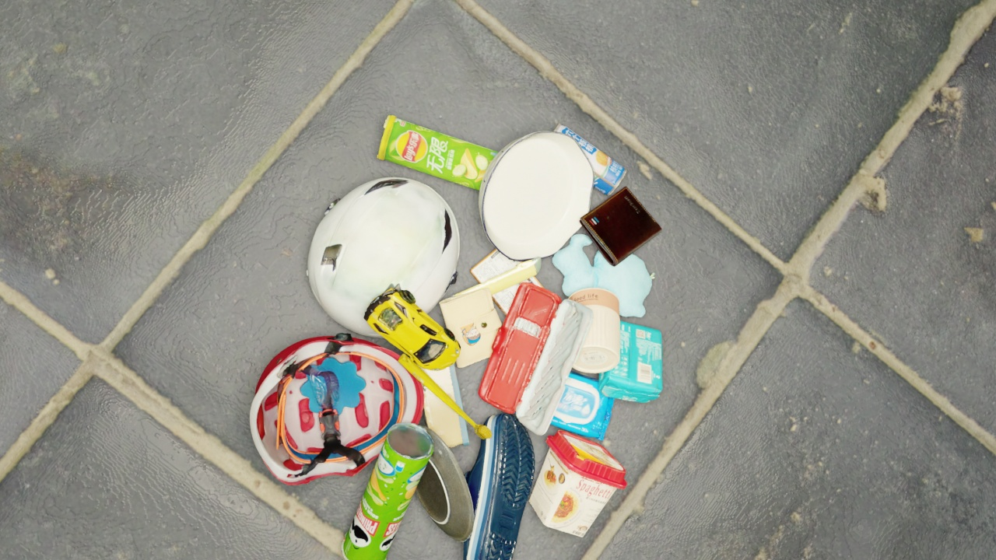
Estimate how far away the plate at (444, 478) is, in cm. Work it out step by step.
Endpoints: (427, 431), (473, 519)
True size: about 14.6 cm
Size in the image = sqrt((473 - 427)^2 + (519 - 431)^2) = 99 px
Focal length: about 710 px
Distance = focal length * true size / size in the image = 710 * 14.6 / 99 = 104.7 cm
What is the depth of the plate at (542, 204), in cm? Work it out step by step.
Endpoints: (535, 132), (535, 258)
True size: about 19.6 cm
Size in the image = 258 - 132 = 126 px
Distance = focal length * true size / size in the image = 710 * 19.6 / 126 = 110.4 cm
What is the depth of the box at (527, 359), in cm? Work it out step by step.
Endpoints: (555, 294), (506, 413)
True size: about 19.4 cm
Size in the image = sqrt((555 - 506)^2 + (413 - 294)^2) = 129 px
Distance = focal length * true size / size in the image = 710 * 19.4 / 129 = 106.8 cm
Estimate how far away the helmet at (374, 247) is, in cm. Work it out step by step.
Endpoints: (377, 179), (377, 336)
True size: about 23.5 cm
Size in the image = 336 - 179 = 157 px
Distance = focal length * true size / size in the image = 710 * 23.5 / 157 = 106.3 cm
